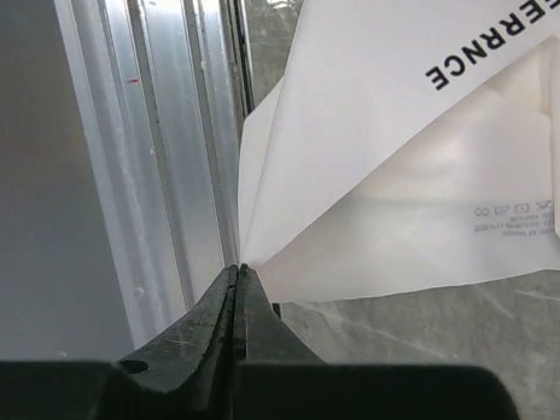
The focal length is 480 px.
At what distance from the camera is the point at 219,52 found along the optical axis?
0.23 metres

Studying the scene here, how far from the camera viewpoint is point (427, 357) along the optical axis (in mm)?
258

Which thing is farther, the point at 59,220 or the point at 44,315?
the point at 44,315

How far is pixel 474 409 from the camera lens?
0.106 ft

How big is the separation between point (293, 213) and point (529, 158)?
106 mm

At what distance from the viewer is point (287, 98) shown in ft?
0.54

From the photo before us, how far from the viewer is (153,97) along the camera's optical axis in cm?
24.3

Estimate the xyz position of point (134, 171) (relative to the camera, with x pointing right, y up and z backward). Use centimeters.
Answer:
(-8.0, 2.1, -25.7)

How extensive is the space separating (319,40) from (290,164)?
4.6cm

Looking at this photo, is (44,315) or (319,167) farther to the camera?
(44,315)

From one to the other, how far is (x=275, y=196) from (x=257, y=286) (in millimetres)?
45

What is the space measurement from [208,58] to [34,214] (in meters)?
0.14

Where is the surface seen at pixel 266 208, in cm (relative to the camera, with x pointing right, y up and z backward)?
(-0.5, 0.1, -16.2)

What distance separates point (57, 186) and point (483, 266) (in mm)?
230

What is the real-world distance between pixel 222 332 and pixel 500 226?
0.525 feet

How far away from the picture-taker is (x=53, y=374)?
3.3 cm

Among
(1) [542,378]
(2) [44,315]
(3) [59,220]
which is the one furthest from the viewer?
(2) [44,315]

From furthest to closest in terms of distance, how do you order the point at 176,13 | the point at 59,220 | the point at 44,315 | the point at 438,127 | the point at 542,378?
the point at 44,315 → the point at 59,220 → the point at 542,378 → the point at 176,13 → the point at 438,127

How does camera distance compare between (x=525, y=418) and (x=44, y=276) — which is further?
(x=44, y=276)

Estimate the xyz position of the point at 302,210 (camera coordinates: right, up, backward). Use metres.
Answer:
(0.007, 0.000, -0.164)

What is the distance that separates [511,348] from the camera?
0.25 m

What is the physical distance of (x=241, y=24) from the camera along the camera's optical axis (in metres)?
0.22

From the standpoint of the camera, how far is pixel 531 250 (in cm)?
21.2
